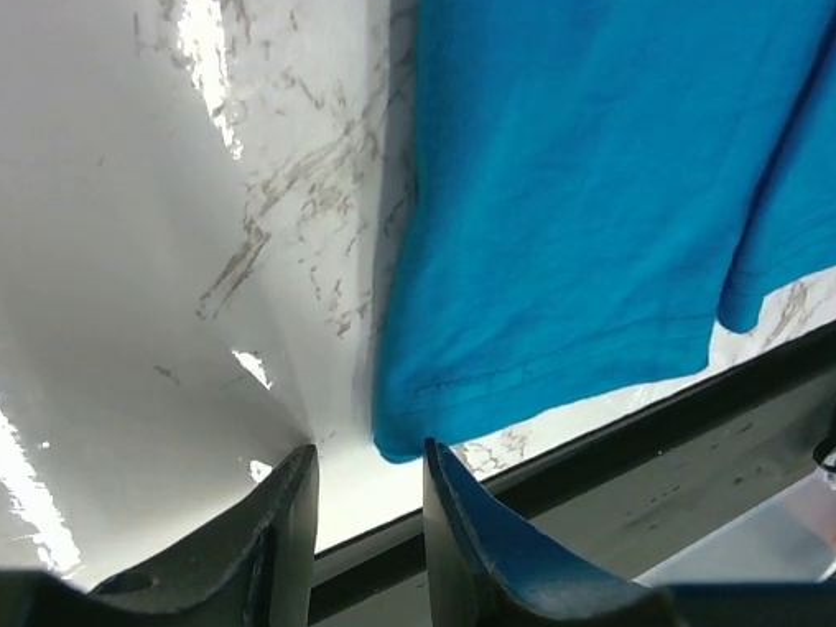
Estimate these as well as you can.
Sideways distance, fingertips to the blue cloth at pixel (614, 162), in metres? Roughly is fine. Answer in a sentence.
The TCP must translate sideways to align with the blue cloth at pixel (614, 162), by 0.05 m right.

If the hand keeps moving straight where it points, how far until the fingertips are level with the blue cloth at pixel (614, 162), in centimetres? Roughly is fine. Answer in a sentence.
Along the tool axis, the blue cloth at pixel (614, 162) sits beyond the tool tip by 4 cm.

